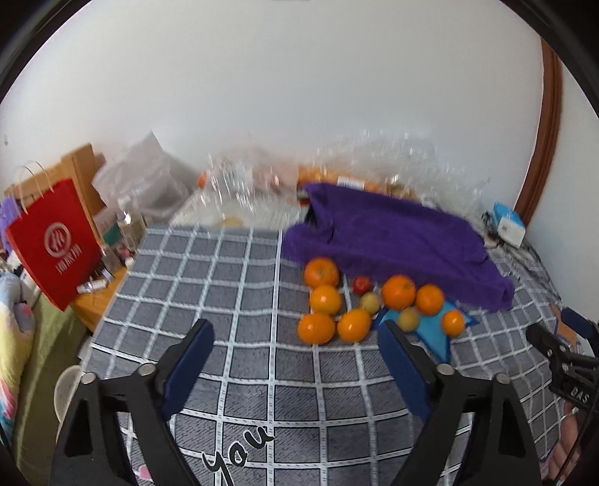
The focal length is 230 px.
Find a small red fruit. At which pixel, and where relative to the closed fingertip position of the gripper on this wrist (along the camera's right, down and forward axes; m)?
(361,284), offset (0.077, -0.005, 0.130)

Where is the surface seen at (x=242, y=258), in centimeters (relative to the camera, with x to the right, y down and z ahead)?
(-7.0, -0.1, 29.8)

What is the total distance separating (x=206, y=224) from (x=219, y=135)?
314mm

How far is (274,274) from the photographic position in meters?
0.280

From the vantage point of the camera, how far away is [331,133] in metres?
0.481

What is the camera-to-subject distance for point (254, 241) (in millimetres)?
322

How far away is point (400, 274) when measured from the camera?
0.266 m

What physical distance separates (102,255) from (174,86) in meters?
0.479

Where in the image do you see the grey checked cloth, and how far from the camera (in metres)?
(225, 284), 0.265 metres

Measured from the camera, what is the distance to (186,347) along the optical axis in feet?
0.256

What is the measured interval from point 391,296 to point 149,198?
1.706 feet

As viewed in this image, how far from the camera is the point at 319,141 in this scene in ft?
1.631

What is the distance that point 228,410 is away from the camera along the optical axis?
0.156m

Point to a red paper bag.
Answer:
(56, 239)

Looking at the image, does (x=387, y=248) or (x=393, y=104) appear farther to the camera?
(x=393, y=104)

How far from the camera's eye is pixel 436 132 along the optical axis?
1.429 ft

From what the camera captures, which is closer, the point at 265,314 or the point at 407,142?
the point at 265,314

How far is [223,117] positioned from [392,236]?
0.473 metres

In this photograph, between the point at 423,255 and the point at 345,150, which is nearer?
the point at 423,255

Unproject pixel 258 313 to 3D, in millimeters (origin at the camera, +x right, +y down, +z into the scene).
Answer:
(-39, 58, 239)

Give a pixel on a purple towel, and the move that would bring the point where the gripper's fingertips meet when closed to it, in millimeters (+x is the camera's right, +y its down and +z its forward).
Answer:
(393,239), offset (161, -67, 225)
